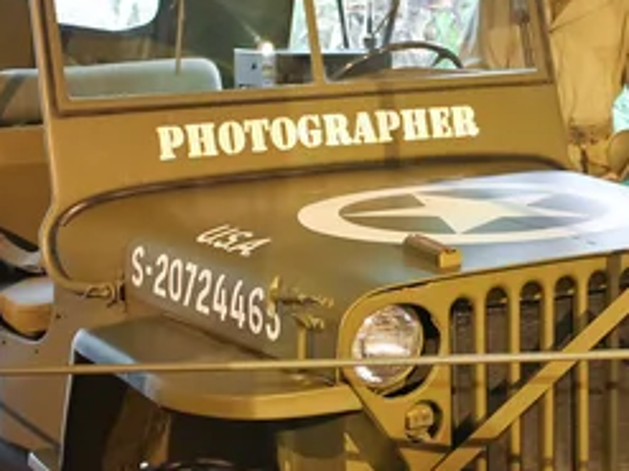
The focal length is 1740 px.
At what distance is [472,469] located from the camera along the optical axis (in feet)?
10.8

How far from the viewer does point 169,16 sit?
14.6 feet

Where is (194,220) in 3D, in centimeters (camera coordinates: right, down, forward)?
(-27, -3, 396)

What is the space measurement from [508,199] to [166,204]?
2.67 ft

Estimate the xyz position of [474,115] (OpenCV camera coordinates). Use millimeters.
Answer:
(406, -304, 4394)

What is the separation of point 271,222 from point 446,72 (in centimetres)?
87

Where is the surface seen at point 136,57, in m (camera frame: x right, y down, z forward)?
(-0.46, -0.46, 4.54)

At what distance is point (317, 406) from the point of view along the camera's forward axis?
311 centimetres

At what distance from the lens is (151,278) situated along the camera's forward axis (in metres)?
3.85

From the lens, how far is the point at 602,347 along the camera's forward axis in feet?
11.1

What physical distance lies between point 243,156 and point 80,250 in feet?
1.48

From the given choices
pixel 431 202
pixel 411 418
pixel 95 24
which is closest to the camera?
pixel 411 418

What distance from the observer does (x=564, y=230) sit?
11.6ft

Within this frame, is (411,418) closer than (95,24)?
Yes

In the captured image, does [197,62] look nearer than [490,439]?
No

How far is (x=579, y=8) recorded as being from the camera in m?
5.33

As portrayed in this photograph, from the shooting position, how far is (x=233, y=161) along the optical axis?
165 inches

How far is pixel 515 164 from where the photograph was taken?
14.4 feet

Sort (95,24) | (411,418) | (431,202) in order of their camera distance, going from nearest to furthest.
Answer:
(411,418) < (431,202) < (95,24)

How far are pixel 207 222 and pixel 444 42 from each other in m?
0.99

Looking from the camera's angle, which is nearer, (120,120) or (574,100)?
(120,120)

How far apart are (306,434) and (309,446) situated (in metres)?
0.03

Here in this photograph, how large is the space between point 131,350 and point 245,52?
1028mm
